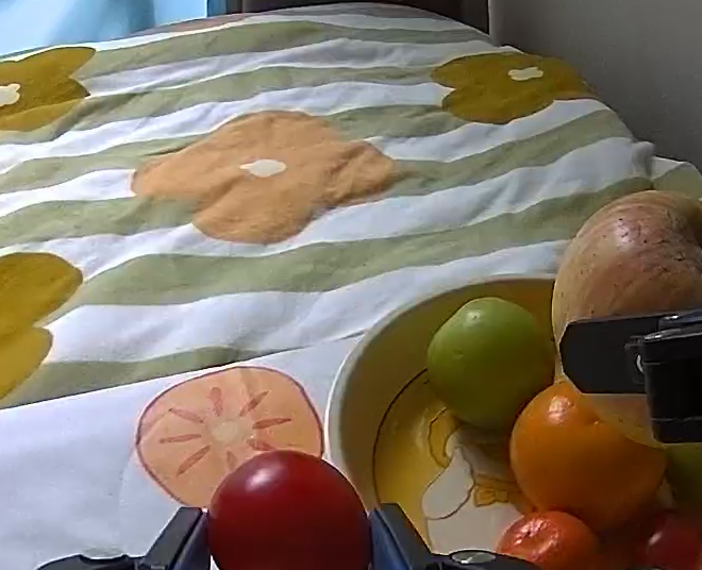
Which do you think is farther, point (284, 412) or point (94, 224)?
point (94, 224)

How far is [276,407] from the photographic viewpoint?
0.35m

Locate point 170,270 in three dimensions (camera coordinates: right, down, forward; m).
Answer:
(-0.166, -0.014, 0.723)

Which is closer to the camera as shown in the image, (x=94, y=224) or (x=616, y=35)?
(x=94, y=224)

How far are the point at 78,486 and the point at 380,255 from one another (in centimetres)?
48.0

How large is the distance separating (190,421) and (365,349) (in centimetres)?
8.5

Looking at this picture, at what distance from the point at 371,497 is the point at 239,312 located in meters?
0.40

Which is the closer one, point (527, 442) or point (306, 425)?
point (527, 442)

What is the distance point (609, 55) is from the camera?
1.20 m

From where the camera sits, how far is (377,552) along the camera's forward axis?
0.13m

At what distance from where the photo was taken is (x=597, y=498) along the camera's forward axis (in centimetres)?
26.6

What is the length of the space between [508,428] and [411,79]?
0.84 metres

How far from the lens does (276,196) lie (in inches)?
32.84

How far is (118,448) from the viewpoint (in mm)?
332

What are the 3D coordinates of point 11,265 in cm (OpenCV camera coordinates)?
(-33.3, -2.3, 73.3)

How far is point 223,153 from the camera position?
910mm

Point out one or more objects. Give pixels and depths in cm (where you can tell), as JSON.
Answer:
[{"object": "small mandarin", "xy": [550, 546]}, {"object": "green fruit", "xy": [488, 349], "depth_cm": 31.1}, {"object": "flowered quilt", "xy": [93, 205], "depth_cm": 81.7}, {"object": "yellow bowl", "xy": [358, 386], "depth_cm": 32.6}, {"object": "small red tomato", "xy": [289, 532], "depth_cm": 13.1}]

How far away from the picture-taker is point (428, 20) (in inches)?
51.52
